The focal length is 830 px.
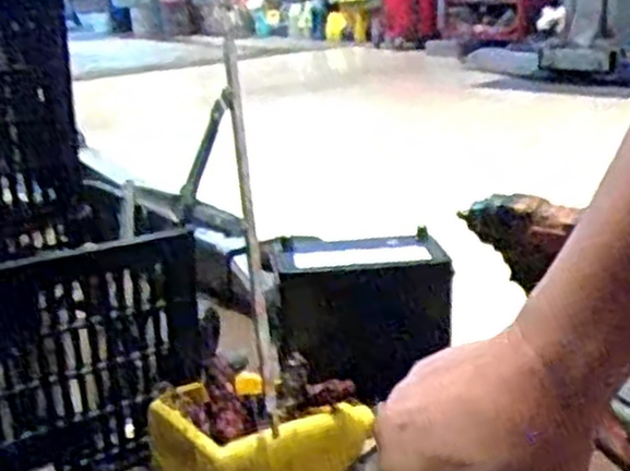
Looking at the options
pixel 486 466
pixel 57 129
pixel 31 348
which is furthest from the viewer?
pixel 57 129

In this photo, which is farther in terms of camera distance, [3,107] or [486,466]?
[3,107]

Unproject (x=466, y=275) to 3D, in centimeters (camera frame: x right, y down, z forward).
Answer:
(20.3, 5.4, 111.9)

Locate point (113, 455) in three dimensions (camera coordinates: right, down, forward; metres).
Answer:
(-0.245, 0.267, 1.002)

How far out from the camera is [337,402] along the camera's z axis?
94.5 cm

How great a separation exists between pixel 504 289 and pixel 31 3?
2.245ft

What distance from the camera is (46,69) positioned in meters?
1.007

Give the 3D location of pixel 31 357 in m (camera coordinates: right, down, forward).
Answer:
(-0.323, 0.139, 0.944)

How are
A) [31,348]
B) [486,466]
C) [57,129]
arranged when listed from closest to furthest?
[486,466], [31,348], [57,129]

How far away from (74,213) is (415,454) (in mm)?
828

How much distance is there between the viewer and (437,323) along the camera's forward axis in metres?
1.134

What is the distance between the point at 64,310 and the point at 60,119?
0.256m

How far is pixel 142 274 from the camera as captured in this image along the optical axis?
1012 mm

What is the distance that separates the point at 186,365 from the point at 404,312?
0.299 meters

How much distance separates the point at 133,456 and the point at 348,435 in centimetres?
27.6

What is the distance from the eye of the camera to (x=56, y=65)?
1.026 meters

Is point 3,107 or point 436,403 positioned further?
point 3,107

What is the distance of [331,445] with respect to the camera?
3.036ft

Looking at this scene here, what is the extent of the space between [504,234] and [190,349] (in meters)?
0.435

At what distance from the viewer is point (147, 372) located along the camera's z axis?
1046 millimetres

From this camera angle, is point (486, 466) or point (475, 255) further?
point (475, 255)

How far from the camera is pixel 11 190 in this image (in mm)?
1016

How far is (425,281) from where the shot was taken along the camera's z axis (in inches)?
44.11
